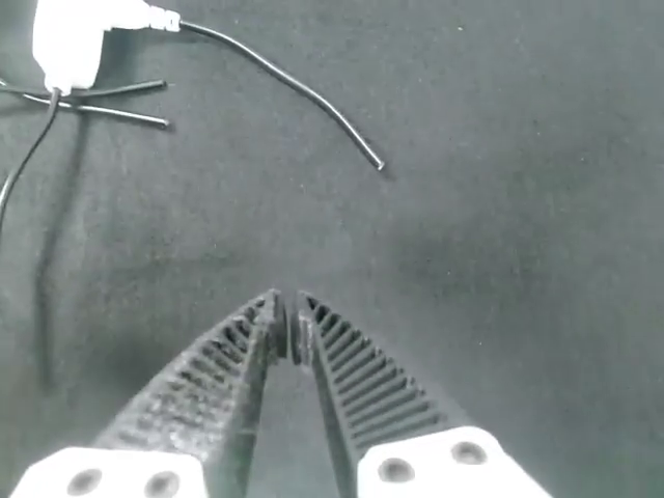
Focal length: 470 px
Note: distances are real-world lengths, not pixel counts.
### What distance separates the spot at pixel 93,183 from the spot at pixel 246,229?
approximately 7.5 centimeters

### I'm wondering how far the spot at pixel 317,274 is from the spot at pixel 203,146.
approximately 8.3 centimeters

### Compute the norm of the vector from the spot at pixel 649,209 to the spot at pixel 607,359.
approximately 7.6 centimeters

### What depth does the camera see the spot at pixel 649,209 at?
approximately 22.6 centimeters

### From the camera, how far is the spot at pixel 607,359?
approximately 21.1 centimeters

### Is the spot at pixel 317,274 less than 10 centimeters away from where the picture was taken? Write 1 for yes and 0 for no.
0

